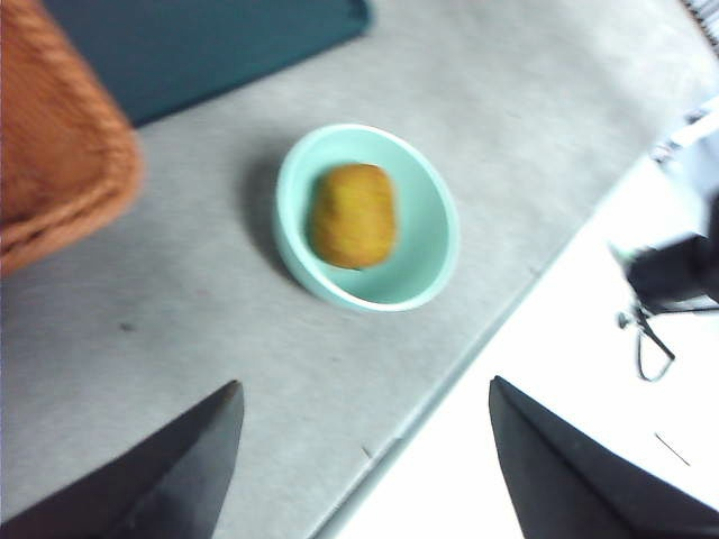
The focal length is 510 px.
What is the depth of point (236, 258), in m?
0.314
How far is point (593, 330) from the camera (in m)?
0.451
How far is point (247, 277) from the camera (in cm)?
31.4
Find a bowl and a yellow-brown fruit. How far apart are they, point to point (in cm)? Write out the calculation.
Bowl: at (433, 241), depth ≈ 33.6 cm
Yellow-brown fruit: at (354, 215), depth ≈ 31.6 cm
Difference across the image ≈ 5.4 cm
Depth difference = 33.6 − 31.6 = 2.0 cm
Total distance = √(difference across the image² + depth difference²) = √(5.4² + 2.0²) = 5.8 cm
